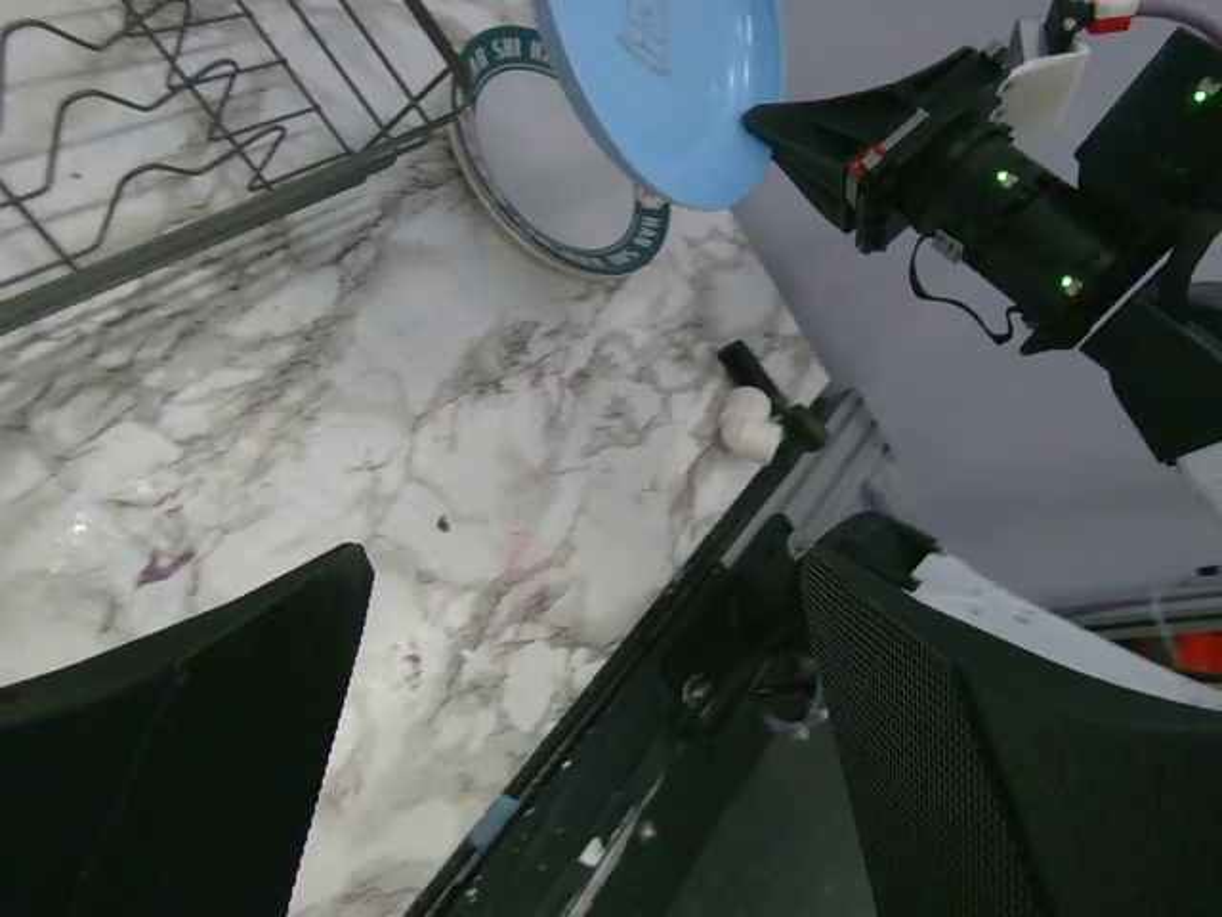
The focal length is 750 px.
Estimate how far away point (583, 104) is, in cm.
32.5
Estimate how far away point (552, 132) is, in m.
0.572
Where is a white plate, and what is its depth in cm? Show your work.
Pixel: (527, 157)
Endpoints: (464, 59), (627, 271)
Size in the image = √((627 - 464)² + (271 - 59)²) = 267 px
Actual size ≈ 18.4 cm
Distance from the camera = focal length · actual size / size in the image = 750 · 18.4 / 267 = 51.7 cm
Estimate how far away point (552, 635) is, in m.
0.472
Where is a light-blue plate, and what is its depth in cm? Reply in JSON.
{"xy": [663, 77], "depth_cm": 38.4}
